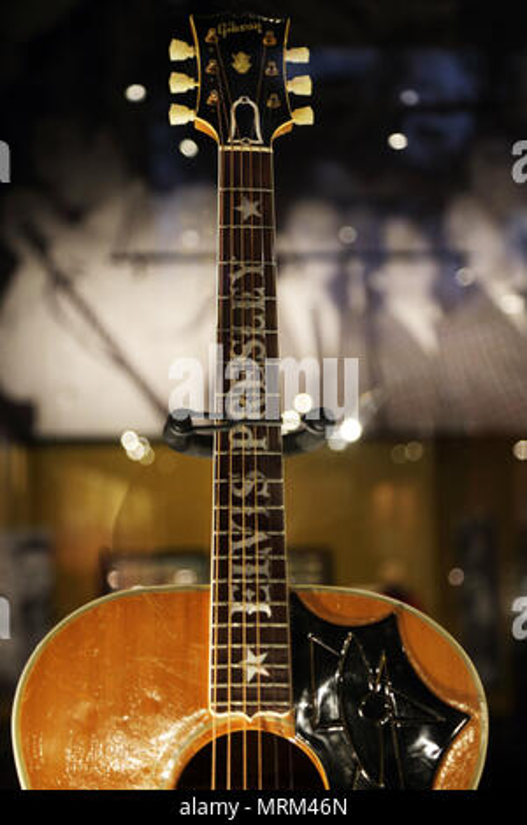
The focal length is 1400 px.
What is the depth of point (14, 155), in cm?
132.7
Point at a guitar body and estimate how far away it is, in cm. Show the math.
Pixel: (174, 739)
Opposite edges: (16, 701), (483, 701)
Size in the image = 483 − 16 = 467 px
True size ≈ 35.6 cm
Depth = focal length × true size / size in the image = 1400 × 35.6 / 467 = 106.7 cm
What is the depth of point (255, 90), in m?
1.180
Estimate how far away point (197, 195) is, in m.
1.354
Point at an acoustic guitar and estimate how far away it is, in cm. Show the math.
Pixel: (250, 627)
Opposite edges: (239, 16), (250, 785)
Size in the image = √((250 − 239)² + (785 − 16)²) = 769 px
True size ≈ 59.0 cm
Depth = focal length × true size / size in the image = 1400 × 59.0 / 769 = 107.4 cm
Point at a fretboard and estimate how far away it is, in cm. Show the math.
Pixel: (248, 455)
Opposite edges: (243, 150), (248, 713)
Size in the image = √((248 − 243)² + (713 − 150)²) = 563 px
True size ≈ 44.3 cm
Depth = focal length × true size / size in the image = 1400 × 44.3 / 563 = 110.2 cm
